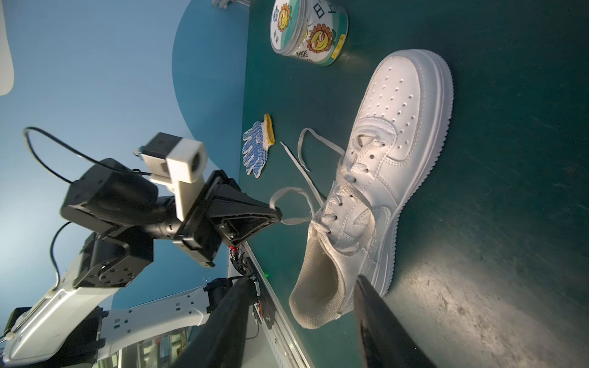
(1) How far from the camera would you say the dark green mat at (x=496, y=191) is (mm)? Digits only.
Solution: 169
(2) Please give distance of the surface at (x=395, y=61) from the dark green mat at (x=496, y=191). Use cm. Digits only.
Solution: 13.3
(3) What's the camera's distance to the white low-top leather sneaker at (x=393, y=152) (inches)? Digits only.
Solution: 7.0
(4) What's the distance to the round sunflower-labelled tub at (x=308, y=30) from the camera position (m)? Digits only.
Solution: 0.256
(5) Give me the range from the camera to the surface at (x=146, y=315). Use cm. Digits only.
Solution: 45.9
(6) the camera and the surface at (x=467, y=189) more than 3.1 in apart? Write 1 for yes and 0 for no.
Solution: 1
